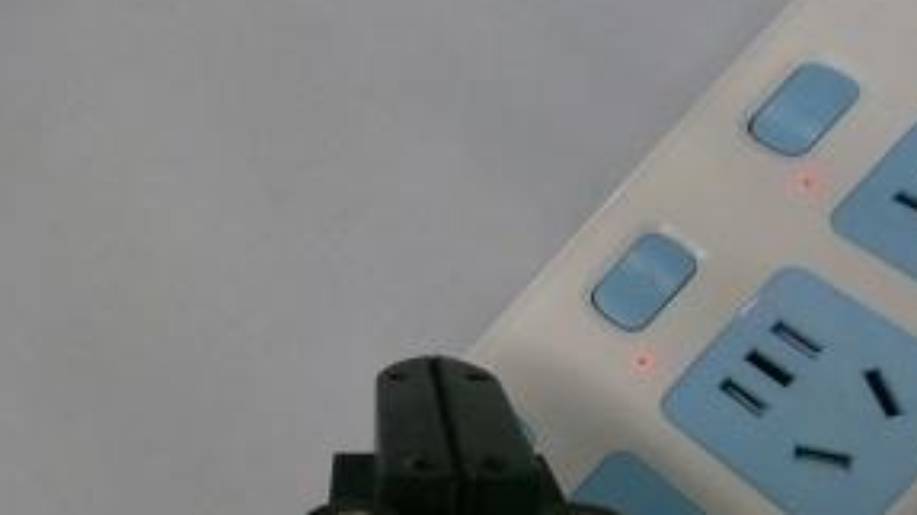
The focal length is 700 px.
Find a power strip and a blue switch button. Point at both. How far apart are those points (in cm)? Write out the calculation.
Power strip: pixel (762, 353), depth ≈ 11.2 cm
Blue switch button: pixel (816, 97), depth ≈ 12.1 cm
Gap across the image ≈ 4.8 cm
Depth gap = 12.1 − 11.2 = 0.9 cm
Total distance = √(gap across the image² + depth gap²) = √(4.8² + 0.9²) = 4.9 cm
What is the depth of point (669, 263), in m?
0.121
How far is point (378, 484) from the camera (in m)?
0.080
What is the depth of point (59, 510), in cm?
18.6
